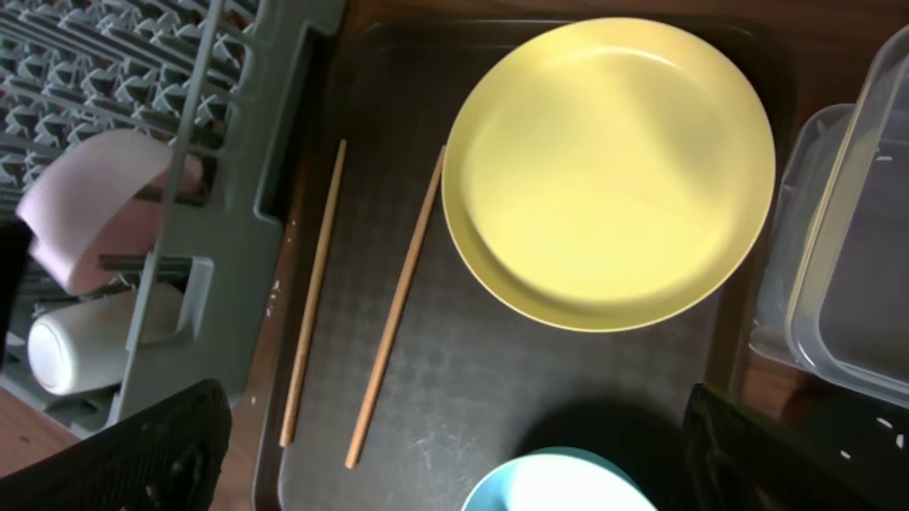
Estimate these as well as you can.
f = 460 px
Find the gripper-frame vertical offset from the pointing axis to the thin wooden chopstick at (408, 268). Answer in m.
Shift 0.075 m down.
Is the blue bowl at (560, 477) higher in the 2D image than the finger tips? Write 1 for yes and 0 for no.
0.
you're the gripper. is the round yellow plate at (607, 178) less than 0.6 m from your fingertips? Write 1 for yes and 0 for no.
1
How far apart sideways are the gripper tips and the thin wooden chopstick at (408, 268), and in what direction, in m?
0.031 m to the left, more or less.
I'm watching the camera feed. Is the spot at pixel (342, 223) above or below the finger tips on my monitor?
The spot at pixel (342, 223) appears above the finger tips in the picture.
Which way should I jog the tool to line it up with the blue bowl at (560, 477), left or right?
right
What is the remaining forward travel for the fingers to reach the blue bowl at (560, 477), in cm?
12.1 cm from the fingertips.
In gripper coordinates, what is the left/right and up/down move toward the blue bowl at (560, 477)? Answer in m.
You'd move 0.064 m to the right and 0.163 m down.
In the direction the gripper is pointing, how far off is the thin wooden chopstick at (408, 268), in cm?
22.0 cm more.
